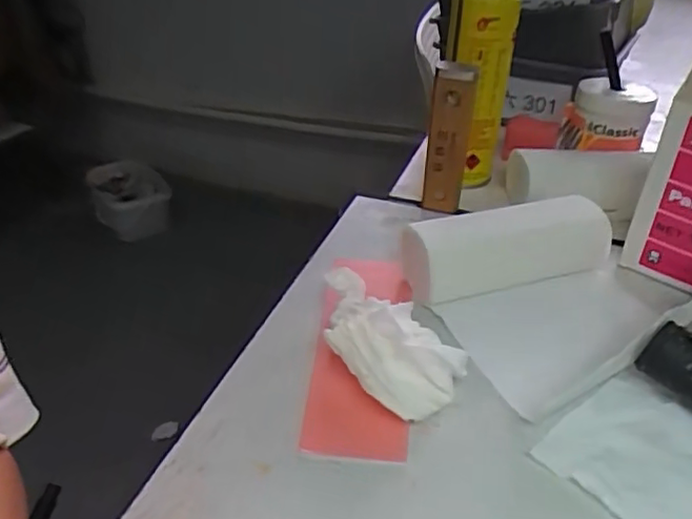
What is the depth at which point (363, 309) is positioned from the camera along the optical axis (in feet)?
0.945

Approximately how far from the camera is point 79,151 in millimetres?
1544

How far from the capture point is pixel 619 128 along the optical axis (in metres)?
0.421

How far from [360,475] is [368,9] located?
60.9 centimetres

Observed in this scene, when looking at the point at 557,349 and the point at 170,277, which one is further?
the point at 170,277

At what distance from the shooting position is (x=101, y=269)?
1795 mm

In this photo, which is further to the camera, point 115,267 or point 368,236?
point 115,267

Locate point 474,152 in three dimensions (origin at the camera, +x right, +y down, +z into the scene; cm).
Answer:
(9.0, -7.4, 43.6)

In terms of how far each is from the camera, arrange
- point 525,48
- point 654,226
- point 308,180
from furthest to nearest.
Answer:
point 308,180, point 525,48, point 654,226

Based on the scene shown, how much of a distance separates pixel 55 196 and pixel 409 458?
1698 millimetres

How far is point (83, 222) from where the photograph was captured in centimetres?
176.1

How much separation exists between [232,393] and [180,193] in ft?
4.789

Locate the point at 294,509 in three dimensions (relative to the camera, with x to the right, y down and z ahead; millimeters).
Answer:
(-20, 98, 246)

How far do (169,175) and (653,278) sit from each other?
1.463 metres

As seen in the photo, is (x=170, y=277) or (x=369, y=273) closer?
(x=369, y=273)

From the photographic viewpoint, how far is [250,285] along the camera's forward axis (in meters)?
1.777

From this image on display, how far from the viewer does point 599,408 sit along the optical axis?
28.7cm

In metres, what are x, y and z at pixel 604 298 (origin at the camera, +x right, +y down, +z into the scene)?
(0.146, 0.022, 0.353)

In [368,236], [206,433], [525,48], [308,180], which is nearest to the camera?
[206,433]

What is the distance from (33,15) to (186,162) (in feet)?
1.523

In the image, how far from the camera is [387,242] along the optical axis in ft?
1.286

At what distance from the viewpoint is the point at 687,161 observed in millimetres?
324

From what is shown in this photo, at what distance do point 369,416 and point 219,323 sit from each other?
1.594 meters
